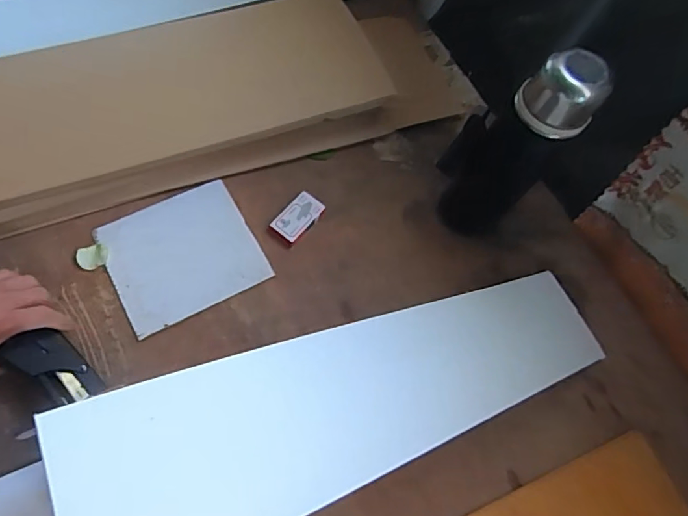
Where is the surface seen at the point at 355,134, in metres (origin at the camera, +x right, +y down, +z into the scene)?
(0.014, -0.165, 0.677)

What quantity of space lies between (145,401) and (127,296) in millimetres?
261

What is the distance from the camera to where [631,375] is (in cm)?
64.4

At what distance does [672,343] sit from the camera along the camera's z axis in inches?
26.00

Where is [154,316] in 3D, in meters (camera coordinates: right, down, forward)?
(-0.215, 0.067, 0.549)

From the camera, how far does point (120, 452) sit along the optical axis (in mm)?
311

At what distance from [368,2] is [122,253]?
58.1 cm

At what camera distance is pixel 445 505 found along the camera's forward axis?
0.54 m

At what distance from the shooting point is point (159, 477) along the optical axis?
31.5cm

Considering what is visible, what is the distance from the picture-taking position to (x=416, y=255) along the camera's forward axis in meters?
0.65

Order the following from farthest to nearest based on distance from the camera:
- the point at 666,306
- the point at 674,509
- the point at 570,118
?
the point at 666,306 > the point at 674,509 > the point at 570,118

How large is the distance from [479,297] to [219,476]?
1.153 feet

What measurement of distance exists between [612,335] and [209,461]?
1.746 feet

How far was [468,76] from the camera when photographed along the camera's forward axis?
0.80 metres

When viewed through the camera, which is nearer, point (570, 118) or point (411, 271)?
point (570, 118)

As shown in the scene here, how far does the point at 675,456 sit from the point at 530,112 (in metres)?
0.44

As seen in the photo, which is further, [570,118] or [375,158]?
[375,158]

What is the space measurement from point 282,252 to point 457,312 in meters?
0.22

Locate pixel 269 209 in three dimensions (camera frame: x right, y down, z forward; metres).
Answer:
(-0.097, -0.062, 0.637)

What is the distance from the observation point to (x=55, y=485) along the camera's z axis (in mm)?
289

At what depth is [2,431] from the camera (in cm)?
47.1

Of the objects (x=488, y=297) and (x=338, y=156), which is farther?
(x=338, y=156)

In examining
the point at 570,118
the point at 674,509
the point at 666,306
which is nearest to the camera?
the point at 570,118
